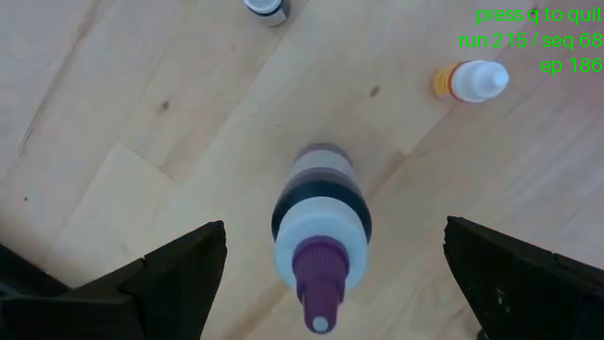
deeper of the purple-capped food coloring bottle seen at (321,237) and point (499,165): point (499,165)
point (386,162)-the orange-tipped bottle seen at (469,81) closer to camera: the orange-tipped bottle seen at (469,81)
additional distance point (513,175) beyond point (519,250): 93 mm
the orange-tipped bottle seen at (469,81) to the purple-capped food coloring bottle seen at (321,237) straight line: 94 mm
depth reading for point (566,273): 64 mm
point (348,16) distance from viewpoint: 152 mm
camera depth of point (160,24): 159 mm
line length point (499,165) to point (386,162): 62 mm
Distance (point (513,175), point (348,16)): 124 mm
